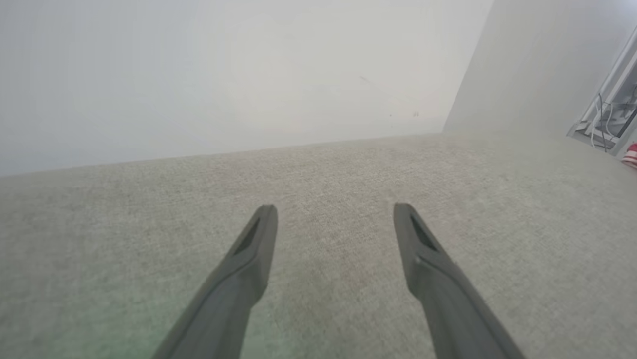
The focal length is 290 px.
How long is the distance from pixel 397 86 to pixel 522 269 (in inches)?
16.51

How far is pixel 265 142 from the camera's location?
0.434 meters

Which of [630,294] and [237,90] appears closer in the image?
[630,294]

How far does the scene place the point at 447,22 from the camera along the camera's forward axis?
1.551 feet

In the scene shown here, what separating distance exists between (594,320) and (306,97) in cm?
38.2

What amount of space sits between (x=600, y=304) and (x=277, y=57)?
1.224 ft

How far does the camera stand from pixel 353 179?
185mm

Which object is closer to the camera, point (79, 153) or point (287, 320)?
point (287, 320)

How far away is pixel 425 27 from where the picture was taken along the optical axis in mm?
457

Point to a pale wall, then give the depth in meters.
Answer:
[196,46], 0.321 meters

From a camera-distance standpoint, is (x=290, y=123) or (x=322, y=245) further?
(x=290, y=123)

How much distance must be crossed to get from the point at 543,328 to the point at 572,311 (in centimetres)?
2.1

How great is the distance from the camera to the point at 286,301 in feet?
0.378

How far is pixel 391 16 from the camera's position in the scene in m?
0.415

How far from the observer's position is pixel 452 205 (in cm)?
17.4

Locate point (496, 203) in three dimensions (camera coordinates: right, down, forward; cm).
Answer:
(11.2, 1.5, 17.9)

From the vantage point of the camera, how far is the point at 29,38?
24.6 cm

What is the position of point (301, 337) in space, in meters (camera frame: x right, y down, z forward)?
(-0.006, 0.055, 0.106)
